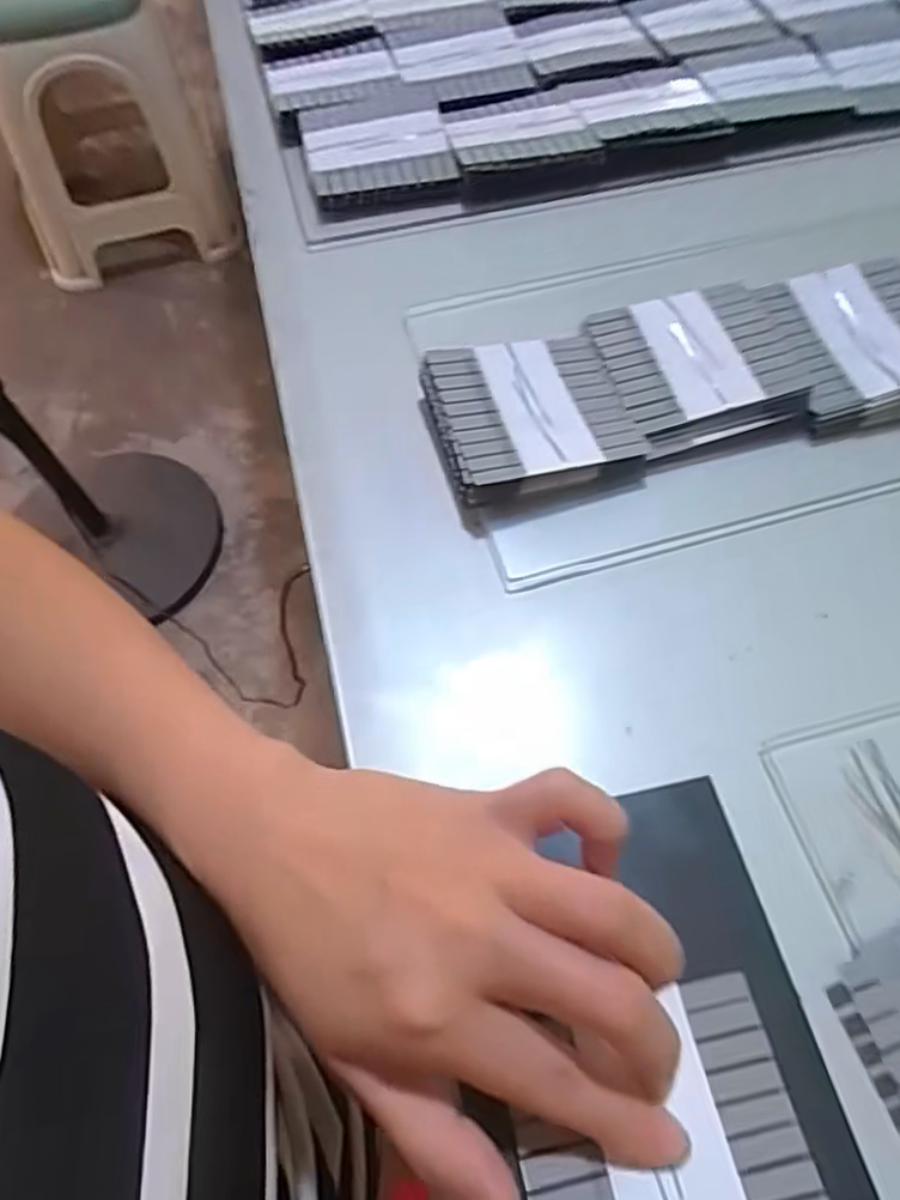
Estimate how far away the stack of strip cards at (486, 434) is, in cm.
33.8
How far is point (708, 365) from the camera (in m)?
0.340
